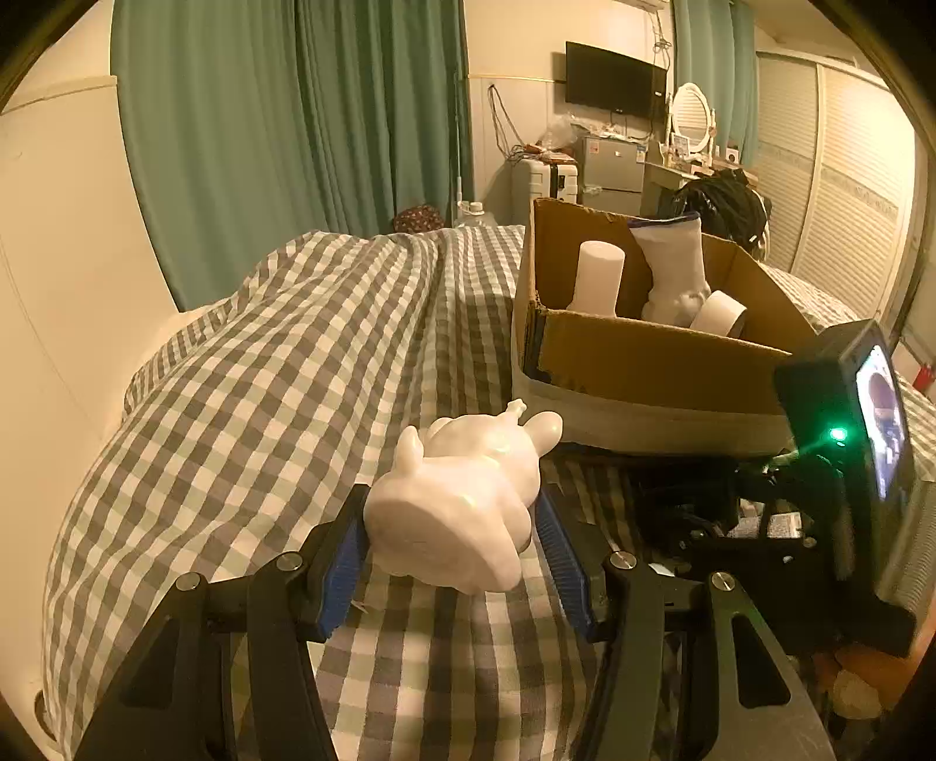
<question>Planning a pinch grasp on the glossy white figurine at (446, 518): how wide is it? (in mm) Tell me briefly.</question>
<answer>Looks like 41 mm.</answer>
<question>Between the cardboard box at (629, 384) and the glossy white figurine at (446, 518), which is further from where the shot was taken? Tell me briefly.</question>
<answer>The cardboard box lies farther out.</answer>
